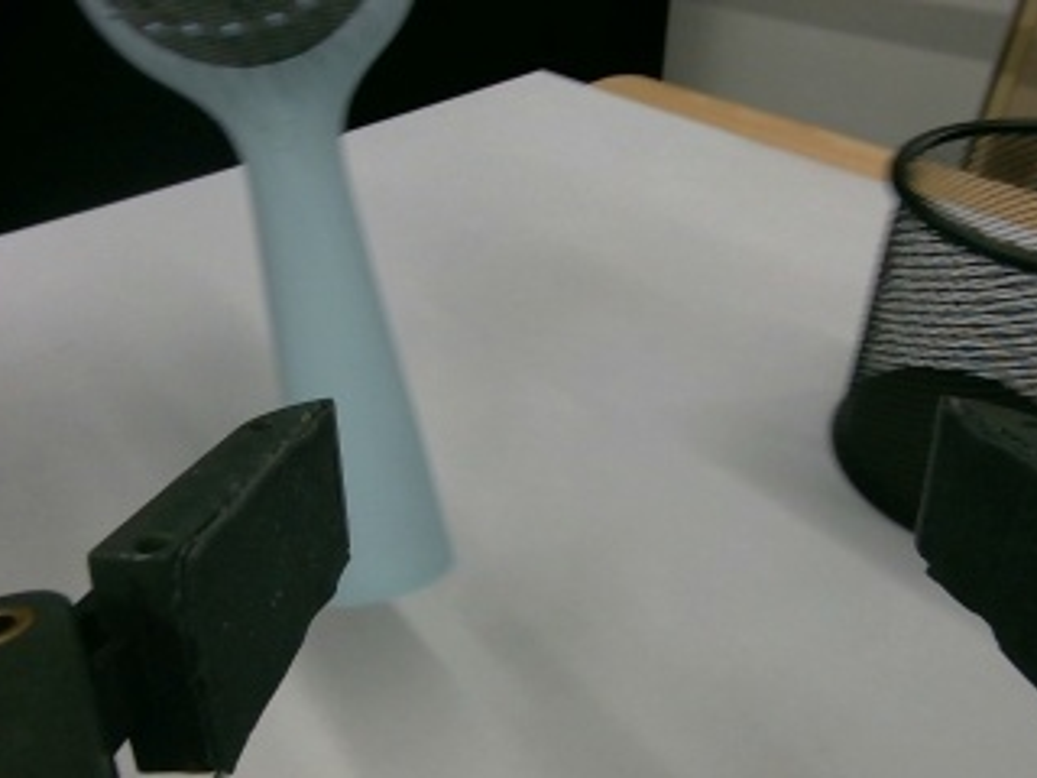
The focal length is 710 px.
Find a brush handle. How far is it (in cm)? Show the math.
Pixel: (332, 332)
Endpoints: (275, 125), (398, 592)
Size in the image = √((398 − 275)² + (592 − 125)²) = 483 px
Physical size ≈ 9.9 cm
Depth = focal length × physical size ÷ size in the image = 710 × 9.9 ÷ 483 = 14.6 cm
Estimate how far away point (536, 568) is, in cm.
20.9
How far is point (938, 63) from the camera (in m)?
1.265
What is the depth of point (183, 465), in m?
0.243
